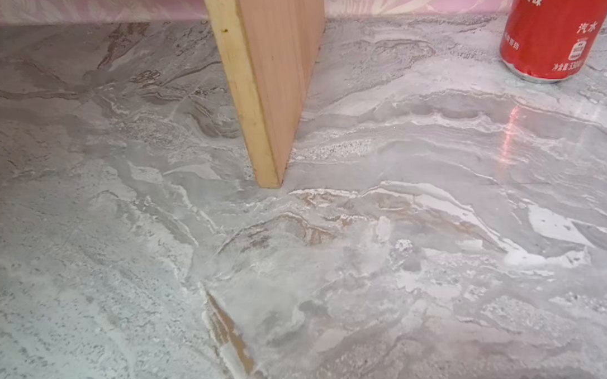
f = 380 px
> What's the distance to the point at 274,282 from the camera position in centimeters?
20.2
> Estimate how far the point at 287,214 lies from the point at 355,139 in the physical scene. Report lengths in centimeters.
7.5
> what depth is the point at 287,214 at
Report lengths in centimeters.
23.0
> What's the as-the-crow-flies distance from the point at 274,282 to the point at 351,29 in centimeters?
25.6
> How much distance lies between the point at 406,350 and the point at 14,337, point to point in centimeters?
19.1
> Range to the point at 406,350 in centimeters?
16.9
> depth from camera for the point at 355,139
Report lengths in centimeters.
26.6
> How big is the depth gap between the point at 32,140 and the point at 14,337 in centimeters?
9.9
